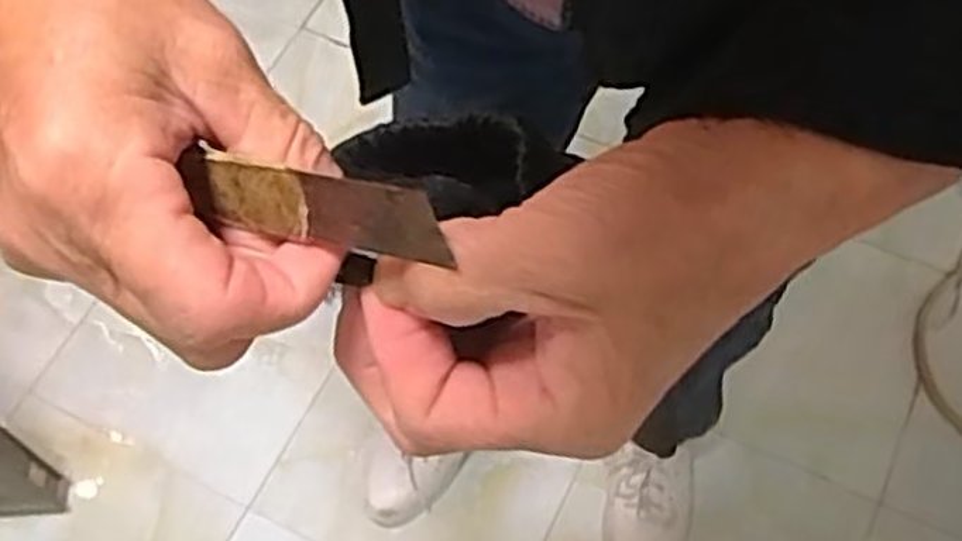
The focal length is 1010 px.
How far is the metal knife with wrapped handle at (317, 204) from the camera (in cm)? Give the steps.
Opposite edges: (181, 178), (443, 235)
Actual span ≈ 5.8 cm
Span in pixels = √((443 − 181)² + (235 − 178)²) = 268 px
Distance from the camera = focal length × actual span / span in pixels = 1010 × 5.8 / 268 = 21.9 cm
